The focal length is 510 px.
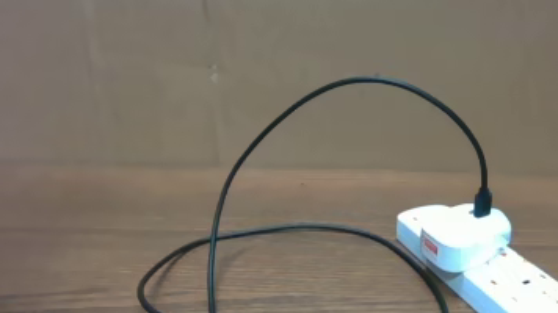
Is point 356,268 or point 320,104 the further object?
point 320,104

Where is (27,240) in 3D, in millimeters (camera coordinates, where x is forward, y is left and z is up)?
(508, 236, -81)

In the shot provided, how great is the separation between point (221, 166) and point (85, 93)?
184 millimetres

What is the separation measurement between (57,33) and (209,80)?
0.595ft

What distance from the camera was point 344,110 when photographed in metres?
0.604

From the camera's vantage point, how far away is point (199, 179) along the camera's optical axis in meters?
0.621

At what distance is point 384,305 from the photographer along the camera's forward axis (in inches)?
14.95

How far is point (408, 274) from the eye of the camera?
41.5 cm

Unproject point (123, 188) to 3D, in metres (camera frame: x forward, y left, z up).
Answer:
(0.608, 0.177, -0.038)

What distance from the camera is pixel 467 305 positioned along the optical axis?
372 mm

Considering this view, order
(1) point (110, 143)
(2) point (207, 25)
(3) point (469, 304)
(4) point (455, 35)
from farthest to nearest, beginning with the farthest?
(1) point (110, 143)
(2) point (207, 25)
(4) point (455, 35)
(3) point (469, 304)

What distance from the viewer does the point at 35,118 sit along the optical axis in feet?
2.209

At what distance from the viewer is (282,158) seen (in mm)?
639

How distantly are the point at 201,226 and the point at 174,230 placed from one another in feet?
0.084

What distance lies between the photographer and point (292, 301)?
15.53 inches

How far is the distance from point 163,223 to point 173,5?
0.804 feet

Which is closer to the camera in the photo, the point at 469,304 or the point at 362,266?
the point at 469,304

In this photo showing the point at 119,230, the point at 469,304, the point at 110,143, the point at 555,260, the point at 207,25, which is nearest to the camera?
the point at 469,304

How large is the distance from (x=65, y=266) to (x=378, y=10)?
402 millimetres

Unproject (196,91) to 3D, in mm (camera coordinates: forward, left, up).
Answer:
(626, 95, 76)

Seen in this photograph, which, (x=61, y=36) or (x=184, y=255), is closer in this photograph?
(x=184, y=255)

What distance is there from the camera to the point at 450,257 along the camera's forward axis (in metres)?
0.370

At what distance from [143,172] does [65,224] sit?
0.130 m
